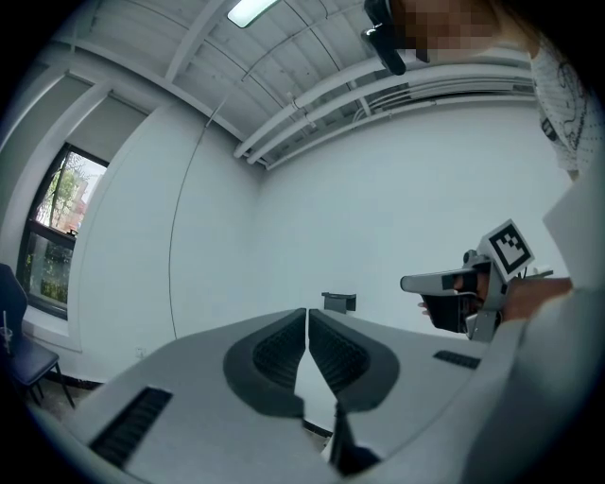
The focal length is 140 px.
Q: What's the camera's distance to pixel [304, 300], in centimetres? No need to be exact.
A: 96
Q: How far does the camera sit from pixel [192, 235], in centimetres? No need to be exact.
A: 108
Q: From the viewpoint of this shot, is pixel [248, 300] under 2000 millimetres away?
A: yes
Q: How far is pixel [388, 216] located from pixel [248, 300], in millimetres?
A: 1421
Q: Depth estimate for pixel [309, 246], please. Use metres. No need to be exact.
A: 1.08
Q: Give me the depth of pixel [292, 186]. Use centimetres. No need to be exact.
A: 144
